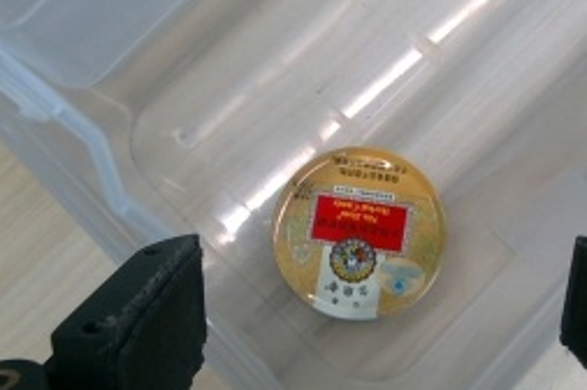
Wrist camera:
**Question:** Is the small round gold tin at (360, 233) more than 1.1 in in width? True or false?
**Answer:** True.

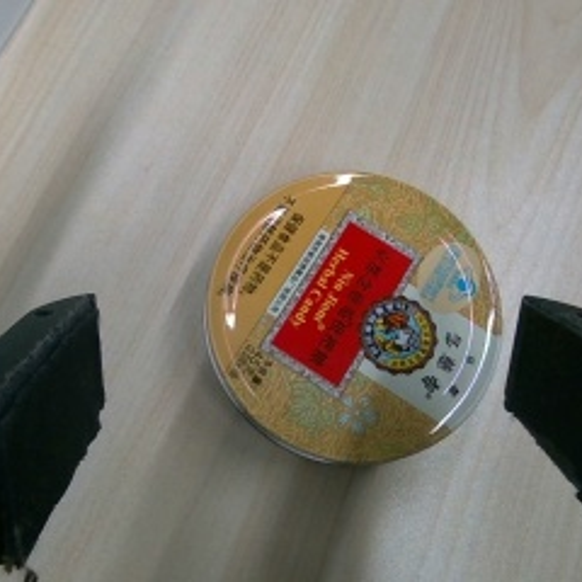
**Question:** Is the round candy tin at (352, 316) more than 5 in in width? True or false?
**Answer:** False.

